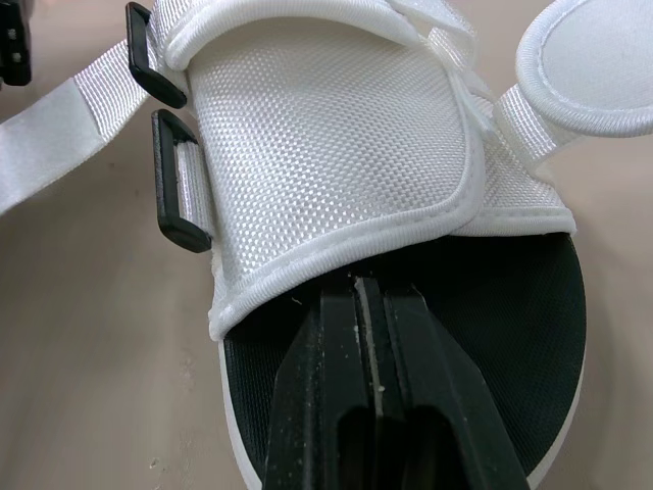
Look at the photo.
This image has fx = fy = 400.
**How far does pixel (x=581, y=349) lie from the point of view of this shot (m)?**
0.103 metres

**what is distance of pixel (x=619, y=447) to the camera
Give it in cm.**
9.2 centimetres

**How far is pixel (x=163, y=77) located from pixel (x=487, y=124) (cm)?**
9.1 centimetres

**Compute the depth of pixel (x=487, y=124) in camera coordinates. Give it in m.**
0.114 metres

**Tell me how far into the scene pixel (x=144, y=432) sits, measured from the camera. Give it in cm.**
10.5 centimetres

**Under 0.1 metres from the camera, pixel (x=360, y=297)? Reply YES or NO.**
YES

